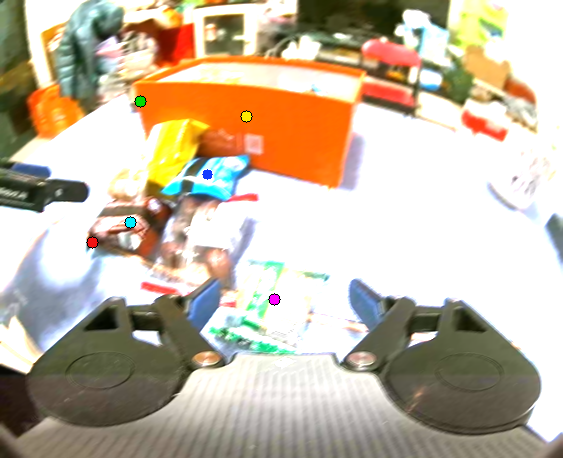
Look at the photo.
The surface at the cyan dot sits 20 centimetres from the camera.
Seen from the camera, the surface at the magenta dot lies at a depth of 17 centimetres.
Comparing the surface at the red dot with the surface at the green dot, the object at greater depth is the surface at the green dot.
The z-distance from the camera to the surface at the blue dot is 24 centimetres.
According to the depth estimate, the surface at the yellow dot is 26 centimetres from the camera.
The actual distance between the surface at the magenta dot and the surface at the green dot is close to 31 centimetres.
